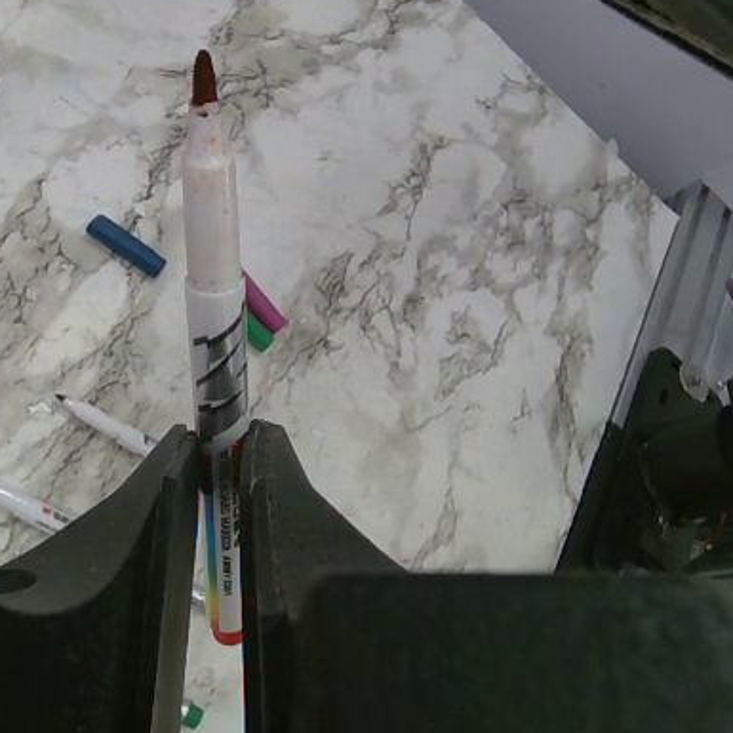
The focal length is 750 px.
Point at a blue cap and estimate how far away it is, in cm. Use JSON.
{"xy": [101, 229], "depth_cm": 36.4}
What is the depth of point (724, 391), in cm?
56.6
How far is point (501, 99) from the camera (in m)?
0.58
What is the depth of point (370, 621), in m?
0.03
